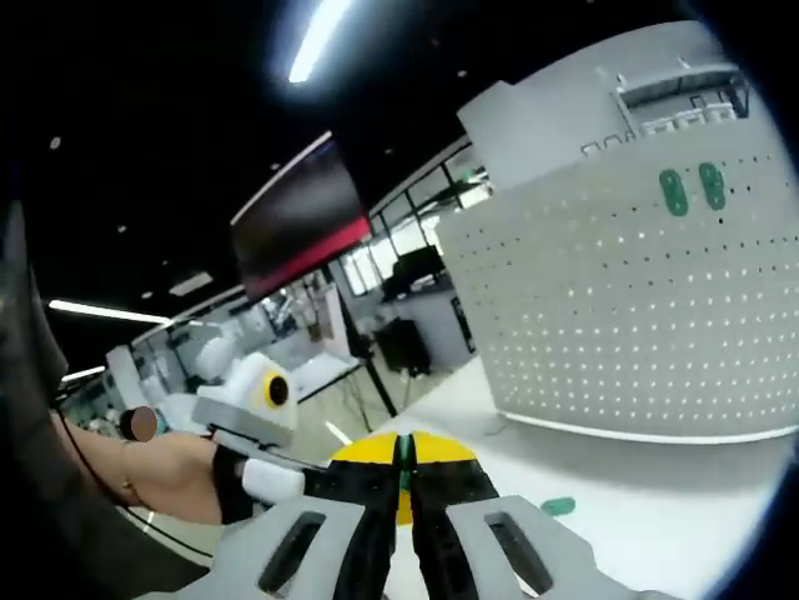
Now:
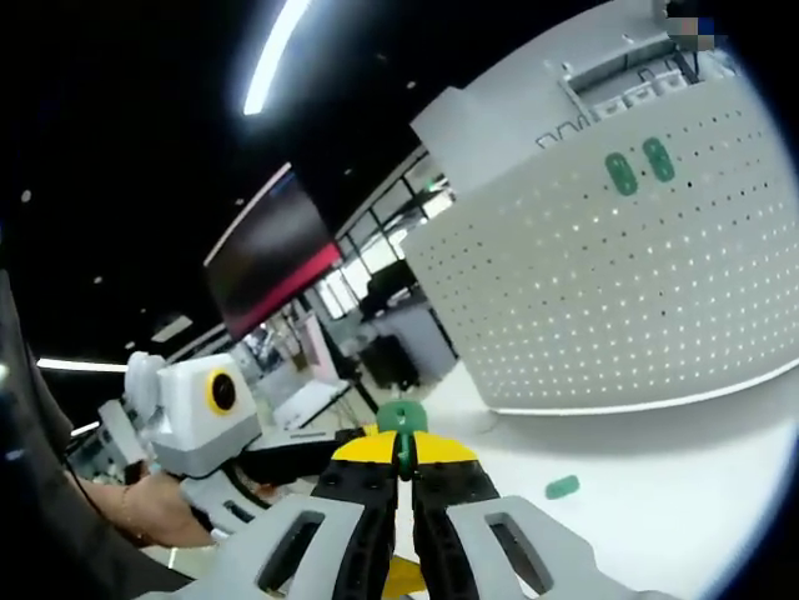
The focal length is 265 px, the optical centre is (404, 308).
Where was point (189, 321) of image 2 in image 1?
[209, 278]
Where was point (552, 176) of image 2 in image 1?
[602, 182]
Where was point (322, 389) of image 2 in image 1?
[333, 363]
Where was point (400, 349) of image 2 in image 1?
[416, 335]
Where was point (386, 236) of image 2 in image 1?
[418, 221]
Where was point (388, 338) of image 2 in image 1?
[406, 322]
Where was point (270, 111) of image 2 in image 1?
[315, 82]
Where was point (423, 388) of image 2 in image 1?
[433, 378]
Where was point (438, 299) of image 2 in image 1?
[465, 290]
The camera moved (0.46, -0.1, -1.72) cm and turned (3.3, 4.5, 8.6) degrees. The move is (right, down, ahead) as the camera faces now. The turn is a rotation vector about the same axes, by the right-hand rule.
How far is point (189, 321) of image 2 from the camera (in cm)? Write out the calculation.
Same point in image 1: (209, 278)
Lens distortion: too large to triangulate
Depth: about 421.1 cm
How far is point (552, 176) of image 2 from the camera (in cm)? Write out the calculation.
Same point in image 1: (602, 182)
Lens distortion: too large to triangulate
Depth: about 22.7 cm
